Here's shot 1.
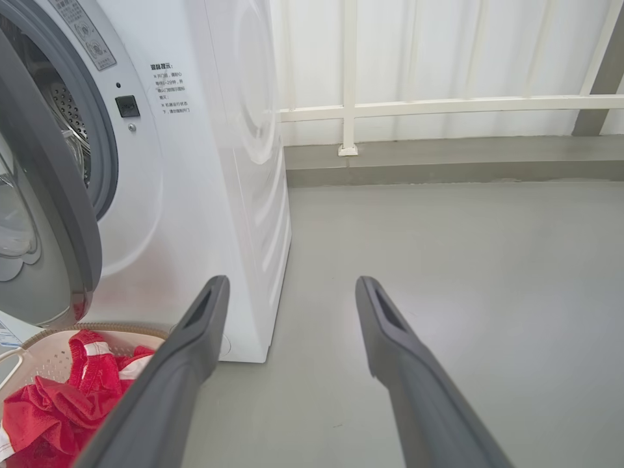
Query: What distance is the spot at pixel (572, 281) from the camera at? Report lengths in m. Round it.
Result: It's 0.79 meters away.
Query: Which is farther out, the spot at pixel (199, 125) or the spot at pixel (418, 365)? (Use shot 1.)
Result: The spot at pixel (199, 125) is deeper.
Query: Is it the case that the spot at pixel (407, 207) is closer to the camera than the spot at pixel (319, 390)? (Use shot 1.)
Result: no
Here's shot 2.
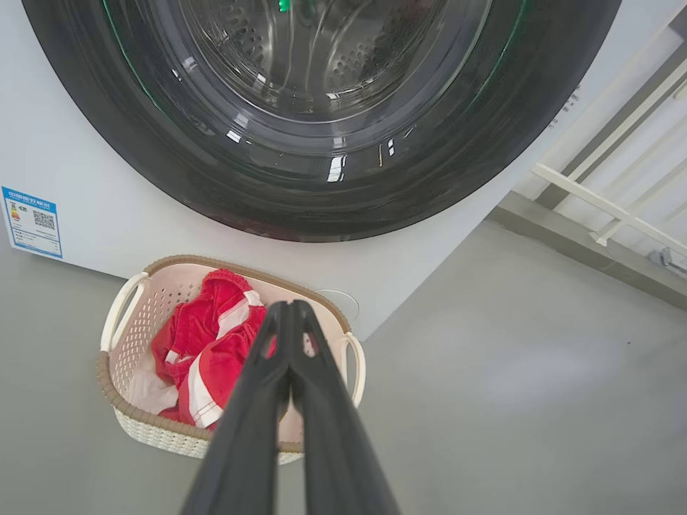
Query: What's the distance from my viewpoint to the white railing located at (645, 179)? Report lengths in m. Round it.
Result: I'd say 1.56 meters.
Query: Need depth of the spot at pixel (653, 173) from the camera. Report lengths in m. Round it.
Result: Close to 1.54 meters.
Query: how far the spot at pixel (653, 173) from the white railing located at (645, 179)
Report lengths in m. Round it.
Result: ~0.03 meters
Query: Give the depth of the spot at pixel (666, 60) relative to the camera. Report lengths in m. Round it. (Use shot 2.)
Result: 1.30 meters or so.
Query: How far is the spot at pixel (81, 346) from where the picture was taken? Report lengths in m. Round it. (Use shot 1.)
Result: It's roughly 0.50 meters from the lens.
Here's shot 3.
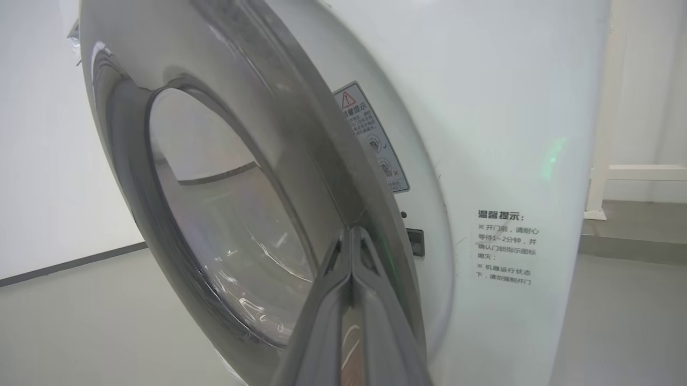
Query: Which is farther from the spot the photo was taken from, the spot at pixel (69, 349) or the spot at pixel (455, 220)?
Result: The spot at pixel (69, 349) is further away.
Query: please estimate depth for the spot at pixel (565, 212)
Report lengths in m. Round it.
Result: 0.14 meters, roughly.
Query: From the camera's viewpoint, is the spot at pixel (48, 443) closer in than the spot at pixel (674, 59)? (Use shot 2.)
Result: yes
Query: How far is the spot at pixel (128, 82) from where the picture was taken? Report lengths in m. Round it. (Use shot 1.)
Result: Somewhere near 0.34 meters.
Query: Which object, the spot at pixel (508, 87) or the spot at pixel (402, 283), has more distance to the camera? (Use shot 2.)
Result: The farther one is the spot at pixel (402, 283).
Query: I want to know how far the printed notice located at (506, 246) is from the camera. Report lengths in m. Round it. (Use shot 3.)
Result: 0.16 meters or so.
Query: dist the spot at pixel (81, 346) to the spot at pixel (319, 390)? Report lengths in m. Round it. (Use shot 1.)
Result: My estimate is 0.43 meters.
